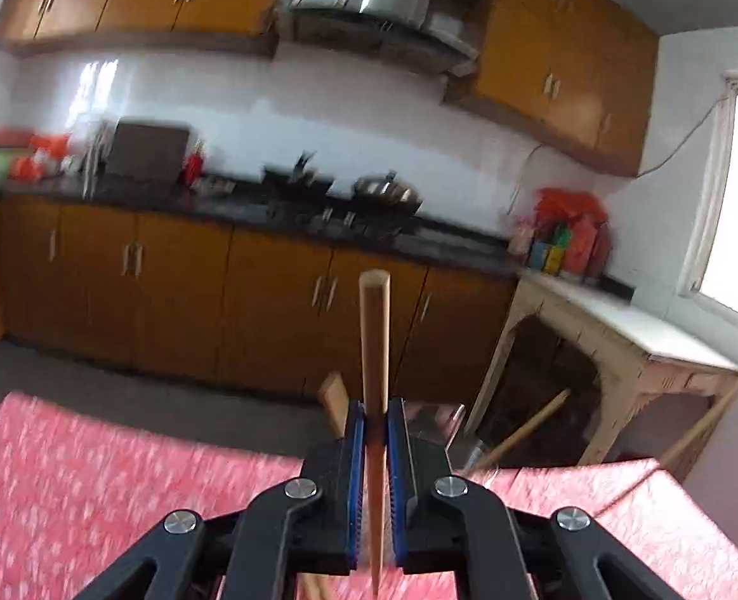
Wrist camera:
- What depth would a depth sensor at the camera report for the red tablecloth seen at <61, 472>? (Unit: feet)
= 1.0
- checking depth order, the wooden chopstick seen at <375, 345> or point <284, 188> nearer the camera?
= wooden chopstick seen at <375, 345>
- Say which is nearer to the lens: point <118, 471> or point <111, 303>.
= point <118, 471>
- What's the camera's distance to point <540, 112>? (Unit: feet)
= 5.1
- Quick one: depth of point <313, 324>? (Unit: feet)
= 5.0
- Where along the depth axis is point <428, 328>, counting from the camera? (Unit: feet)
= 5.3
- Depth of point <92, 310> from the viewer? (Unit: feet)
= 4.3
